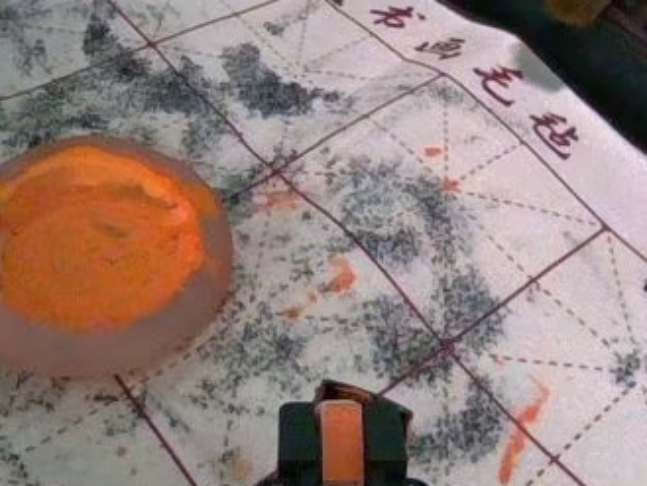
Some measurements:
Query: Which would the camera see as farther away: the small orange-ended block at column 345, row 443 or the spot at pixel column 128, row 113?
Result: the spot at pixel column 128, row 113
Query: Which would the camera see as farther away: the spot at pixel column 628, row 156 or the spot at pixel column 478, row 394?
Result: the spot at pixel column 628, row 156
Query: Which would the camera see as farther away: the spot at pixel column 89, row 266 or the spot at pixel column 600, row 8?
Result: the spot at pixel column 600, row 8
Query: Which would the camera see as farther away: the spot at pixel column 626, row 65 or the spot at pixel column 522, row 221?
Result: the spot at pixel column 626, row 65
Query: Distance, the small orange-ended block at column 345, row 443 to the spot at pixel column 128, row 113?
Result: about 8.7 inches
Query: I'm wondering how far the spot at pixel column 626, row 65 is from the spot at pixel column 522, row 221.
Result: about 5.2 inches
